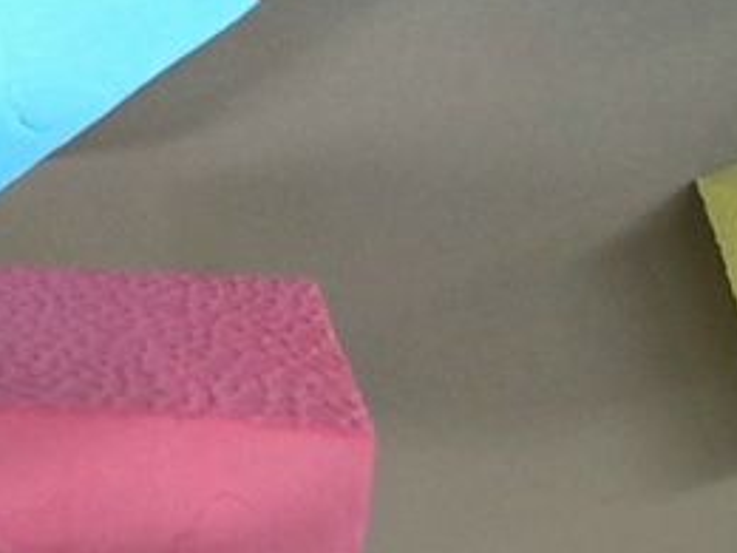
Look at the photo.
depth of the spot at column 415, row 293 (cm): 25.0
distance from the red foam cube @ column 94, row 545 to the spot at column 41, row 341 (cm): 2.8
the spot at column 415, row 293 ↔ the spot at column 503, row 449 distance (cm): 4.2
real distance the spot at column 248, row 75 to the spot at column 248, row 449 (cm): 12.9
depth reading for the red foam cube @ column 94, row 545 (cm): 11.8
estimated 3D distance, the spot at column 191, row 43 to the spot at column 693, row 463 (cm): 16.1
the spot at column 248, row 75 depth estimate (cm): 23.1
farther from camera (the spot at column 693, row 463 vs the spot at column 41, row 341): spot at column 693, row 463
